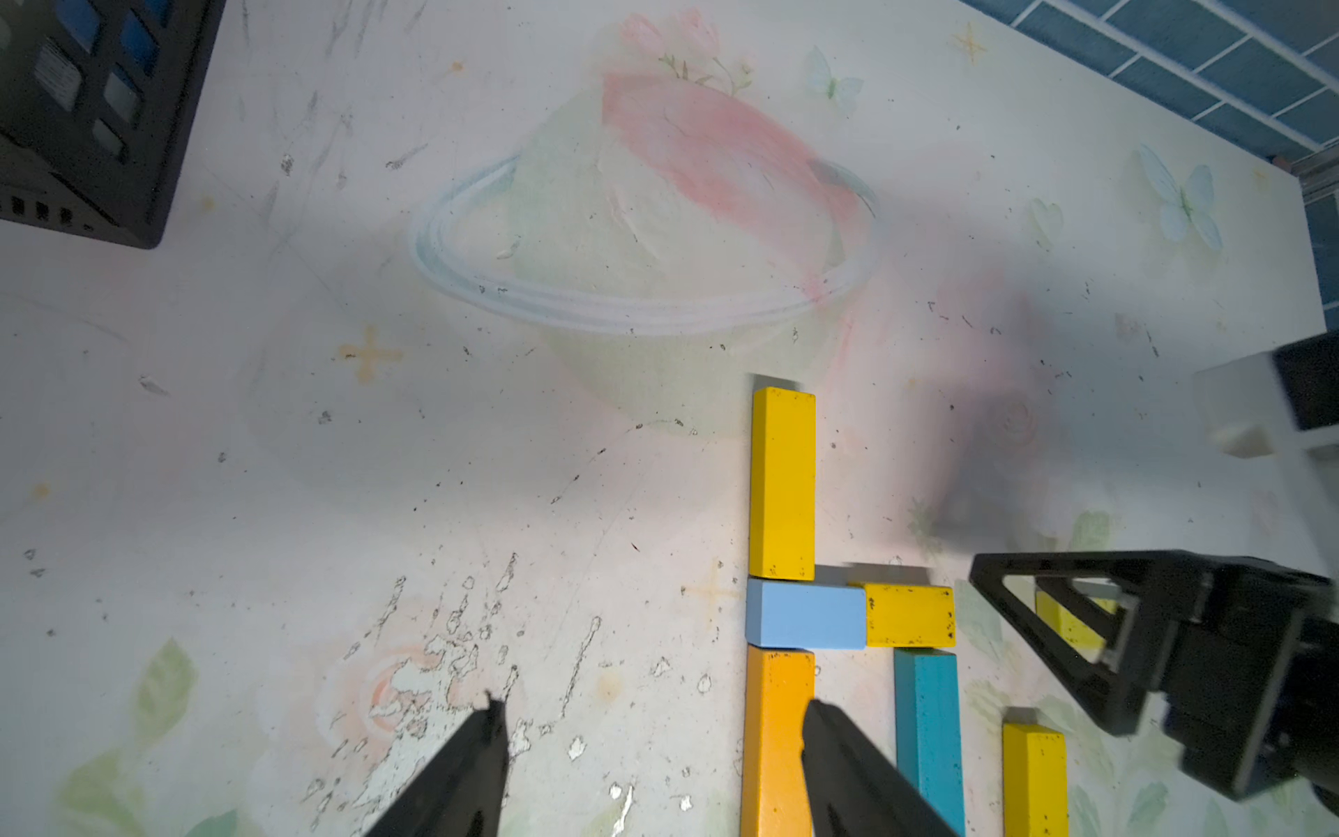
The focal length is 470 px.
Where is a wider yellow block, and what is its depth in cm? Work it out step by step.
Position in the image: (1034, 745)
Edge pixels: (1004, 780), (1066, 779)
Size in the image = sqrt((1066 - 1004)^2 + (780 - 779)^2) = 62 px
Actual size ≈ 3.5 cm
Depth = focal length * actual size / size in the image = 470 * 3.5 / 62 = 26.5 cm
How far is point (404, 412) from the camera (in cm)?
20.1
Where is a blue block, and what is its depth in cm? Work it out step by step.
Position in the image: (797, 614)
Edge pixels: (746, 612), (865, 616)
Size in the image = sqrt((865 - 746)^2 + (616 - 612)^2) = 119 px
Actual size ≈ 6.2 cm
Depth = focal length * actual size / size in the image = 470 * 6.2 / 119 = 24.5 cm
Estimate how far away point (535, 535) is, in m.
0.21
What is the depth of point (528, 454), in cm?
21.4
